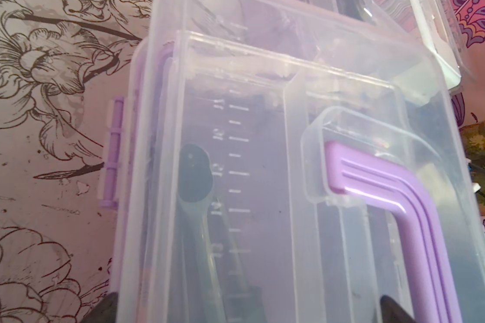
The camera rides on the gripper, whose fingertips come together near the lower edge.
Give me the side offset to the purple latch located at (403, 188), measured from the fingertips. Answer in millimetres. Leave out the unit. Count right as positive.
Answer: 66
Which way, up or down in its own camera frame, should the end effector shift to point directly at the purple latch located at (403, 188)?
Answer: up
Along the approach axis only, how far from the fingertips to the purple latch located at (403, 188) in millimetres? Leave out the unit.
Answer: 41
